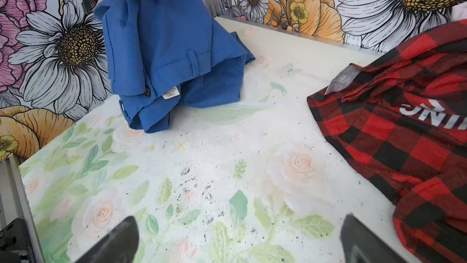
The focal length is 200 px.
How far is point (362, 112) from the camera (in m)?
0.375
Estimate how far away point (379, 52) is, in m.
0.507
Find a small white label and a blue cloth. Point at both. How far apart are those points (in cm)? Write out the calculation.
Small white label: pixel (170, 93), depth ≈ 39.1 cm
Blue cloth: pixel (168, 46), depth ≈ 37.7 cm
Offset across the image ≈ 8.0 cm
Depth offset = 39.1 - 37.7 = 1.4 cm
Total distance = sqrt(offset across the image^2 + depth offset^2) = sqrt(8.0^2 + 1.4^2) = 8.1 cm
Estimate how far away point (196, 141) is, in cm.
43.0
